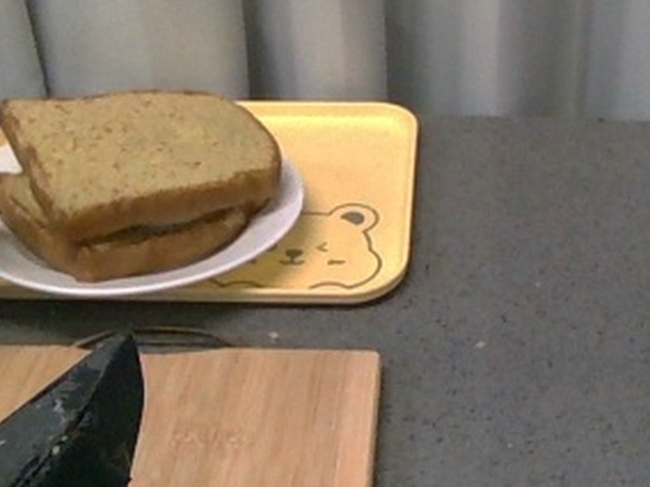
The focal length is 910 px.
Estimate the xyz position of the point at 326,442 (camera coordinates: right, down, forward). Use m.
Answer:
(0.002, 0.088, 0.422)

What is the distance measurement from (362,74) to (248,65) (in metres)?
0.099

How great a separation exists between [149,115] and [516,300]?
0.810 feet

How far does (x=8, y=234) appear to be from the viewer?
54.6cm

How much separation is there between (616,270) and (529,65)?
230 millimetres

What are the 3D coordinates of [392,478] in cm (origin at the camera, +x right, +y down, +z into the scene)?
(3.2, 10.6, 42.5)

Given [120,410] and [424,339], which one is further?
[424,339]

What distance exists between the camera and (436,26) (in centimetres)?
70.5

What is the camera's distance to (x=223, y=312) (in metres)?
0.531

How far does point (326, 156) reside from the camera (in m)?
0.663

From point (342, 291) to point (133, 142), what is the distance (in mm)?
147

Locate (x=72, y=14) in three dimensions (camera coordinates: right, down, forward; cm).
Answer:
(-19.6, -17.9, 71.8)

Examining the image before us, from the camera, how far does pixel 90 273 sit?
0.509 metres

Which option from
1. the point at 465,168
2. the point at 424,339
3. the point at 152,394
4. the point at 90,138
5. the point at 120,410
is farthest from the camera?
the point at 465,168

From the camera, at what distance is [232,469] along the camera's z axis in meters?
0.415

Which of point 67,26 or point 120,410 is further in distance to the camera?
point 67,26

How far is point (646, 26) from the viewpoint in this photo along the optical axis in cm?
65.6

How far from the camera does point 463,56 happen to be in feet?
2.310

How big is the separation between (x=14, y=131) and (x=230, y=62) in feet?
0.715

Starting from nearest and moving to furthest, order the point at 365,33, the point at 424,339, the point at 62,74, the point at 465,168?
the point at 424,339
the point at 465,168
the point at 365,33
the point at 62,74

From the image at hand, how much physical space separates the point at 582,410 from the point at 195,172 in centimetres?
24.3

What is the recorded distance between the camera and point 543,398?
0.457 meters

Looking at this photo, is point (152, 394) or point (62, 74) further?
point (62, 74)
